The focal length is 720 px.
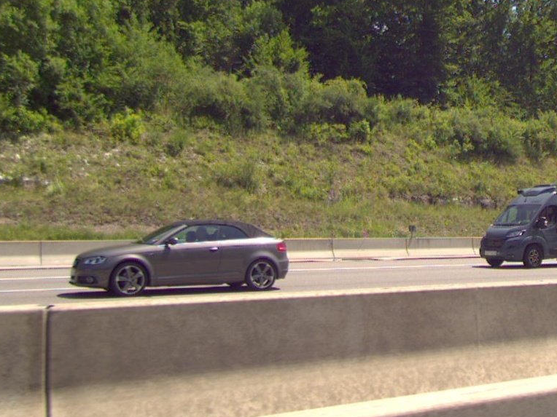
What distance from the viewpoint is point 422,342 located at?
510 cm

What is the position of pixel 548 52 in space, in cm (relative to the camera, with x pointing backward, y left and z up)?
(-7552, -2968, 1659)

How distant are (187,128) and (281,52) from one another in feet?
51.3

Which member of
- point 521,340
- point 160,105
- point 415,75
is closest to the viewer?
point 521,340

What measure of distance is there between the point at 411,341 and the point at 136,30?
116ft

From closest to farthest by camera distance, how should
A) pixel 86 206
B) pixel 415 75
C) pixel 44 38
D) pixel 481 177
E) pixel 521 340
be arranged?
pixel 521 340
pixel 86 206
pixel 44 38
pixel 481 177
pixel 415 75

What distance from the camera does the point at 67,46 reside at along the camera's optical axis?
3552cm

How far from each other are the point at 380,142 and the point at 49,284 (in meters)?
28.1

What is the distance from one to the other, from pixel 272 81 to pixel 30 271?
23758 mm

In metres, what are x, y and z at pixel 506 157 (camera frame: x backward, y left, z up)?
(-44.26, -14.56, 3.11)

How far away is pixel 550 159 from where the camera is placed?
45.9 m

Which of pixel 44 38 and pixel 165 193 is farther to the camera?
pixel 44 38

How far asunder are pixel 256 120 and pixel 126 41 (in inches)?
296

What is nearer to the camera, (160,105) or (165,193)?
(165,193)

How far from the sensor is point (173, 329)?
14.5ft

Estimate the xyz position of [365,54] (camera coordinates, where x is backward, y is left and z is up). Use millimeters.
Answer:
(-54446, -6783, 11309)

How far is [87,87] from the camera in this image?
3572cm

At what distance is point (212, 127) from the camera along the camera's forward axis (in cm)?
3773

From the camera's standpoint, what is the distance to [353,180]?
37007 millimetres

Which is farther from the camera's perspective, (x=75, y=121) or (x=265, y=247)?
(x=75, y=121)

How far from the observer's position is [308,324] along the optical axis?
15.7ft

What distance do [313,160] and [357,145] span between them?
3764mm

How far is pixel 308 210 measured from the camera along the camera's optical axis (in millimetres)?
33568
